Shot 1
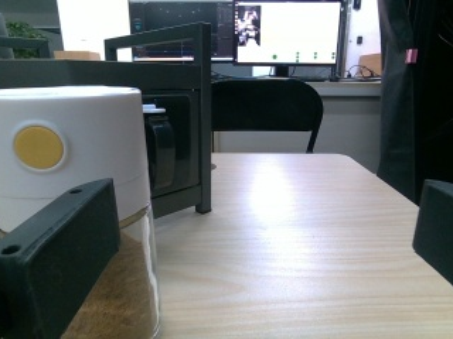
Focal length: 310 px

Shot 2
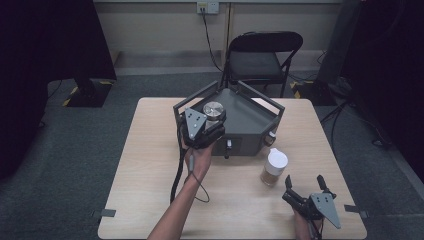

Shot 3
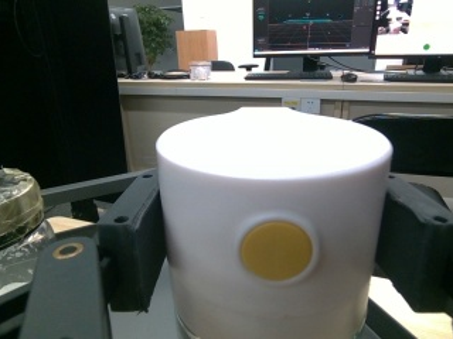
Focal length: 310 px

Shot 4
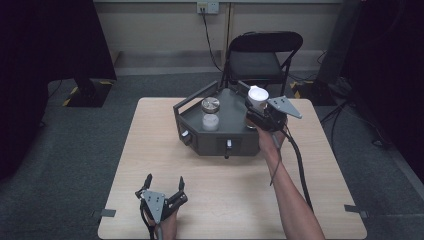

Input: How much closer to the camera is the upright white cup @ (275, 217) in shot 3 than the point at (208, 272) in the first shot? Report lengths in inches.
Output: 5.6 inches.
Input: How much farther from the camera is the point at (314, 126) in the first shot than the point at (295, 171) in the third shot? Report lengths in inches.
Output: 37.7 inches.
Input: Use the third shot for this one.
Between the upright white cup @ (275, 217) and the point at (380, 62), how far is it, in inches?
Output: 71.6 inches.
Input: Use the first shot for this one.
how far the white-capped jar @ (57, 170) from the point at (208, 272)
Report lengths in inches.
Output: 5.1 inches.
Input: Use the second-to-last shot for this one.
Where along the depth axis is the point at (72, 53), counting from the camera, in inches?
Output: 52.9 inches.
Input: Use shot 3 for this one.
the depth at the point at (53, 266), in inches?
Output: 2.5 inches.
